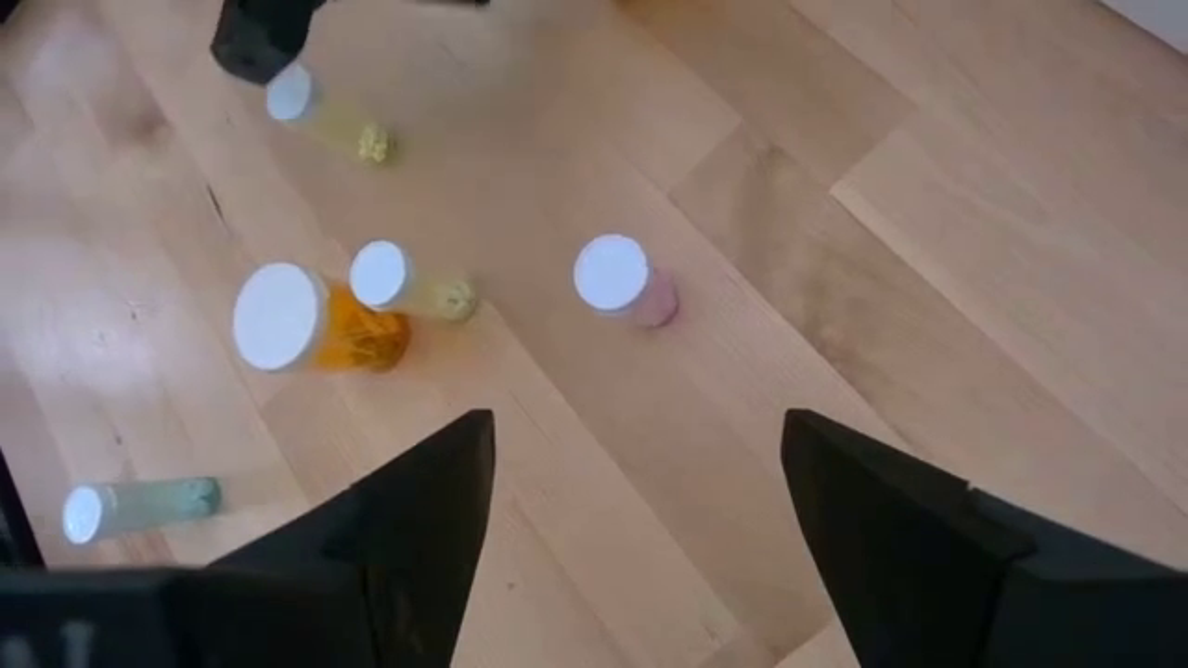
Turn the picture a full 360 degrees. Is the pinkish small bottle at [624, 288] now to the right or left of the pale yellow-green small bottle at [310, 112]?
right
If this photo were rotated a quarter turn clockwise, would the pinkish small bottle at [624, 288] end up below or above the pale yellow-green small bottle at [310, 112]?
below
